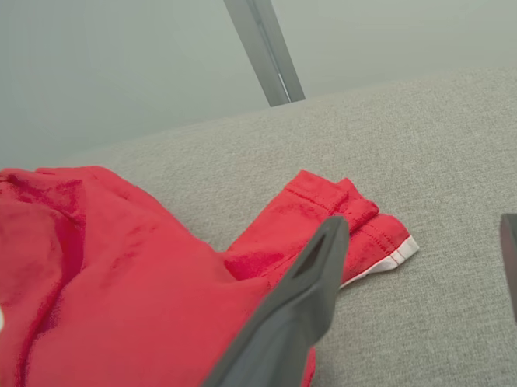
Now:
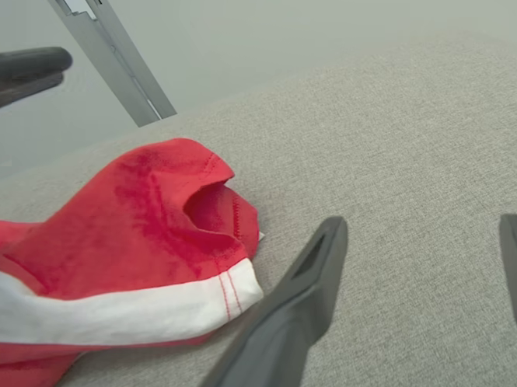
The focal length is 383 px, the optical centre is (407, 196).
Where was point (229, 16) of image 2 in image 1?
[369, 5]
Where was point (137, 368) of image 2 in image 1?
hidden
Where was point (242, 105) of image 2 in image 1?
[386, 98]
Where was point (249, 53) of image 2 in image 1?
[379, 43]
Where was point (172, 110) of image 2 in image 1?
[298, 89]
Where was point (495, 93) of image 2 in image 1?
out of view
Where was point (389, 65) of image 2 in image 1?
out of view
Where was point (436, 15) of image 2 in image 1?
out of view
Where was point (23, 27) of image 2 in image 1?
out of view
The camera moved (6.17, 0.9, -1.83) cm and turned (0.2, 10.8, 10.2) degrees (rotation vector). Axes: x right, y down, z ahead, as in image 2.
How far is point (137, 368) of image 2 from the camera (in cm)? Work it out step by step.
Match in image 1: hidden, so can't triangulate
Depth by eye ≈ 18.7 cm
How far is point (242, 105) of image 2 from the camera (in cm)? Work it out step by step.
Match in image 1: (386, 98)
Lens distortion: small
With the camera's turn undone = (386, 98) rotated by (-0.2, -10.8, -10.2) degrees = (295, 108)
Disparity in x = 295 − 242 = 53 px
Pixels from centre = 295 − 407 = -112 px
Depth = (focal length × move right − pixels from centre × move ahead) ÷ disparity = (383 × 6.17 − (-112) × (-1.83)) ÷ 53 = (2363.11 − 204.96) ÷ 53 = 2158.15 ÷ 53 = 40.7 cm
